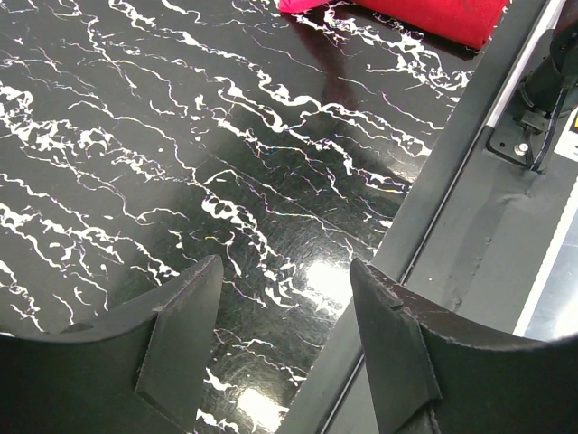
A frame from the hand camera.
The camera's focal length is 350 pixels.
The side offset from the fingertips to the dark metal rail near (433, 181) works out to 17 cm right.
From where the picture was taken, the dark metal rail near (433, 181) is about 42 cm away.
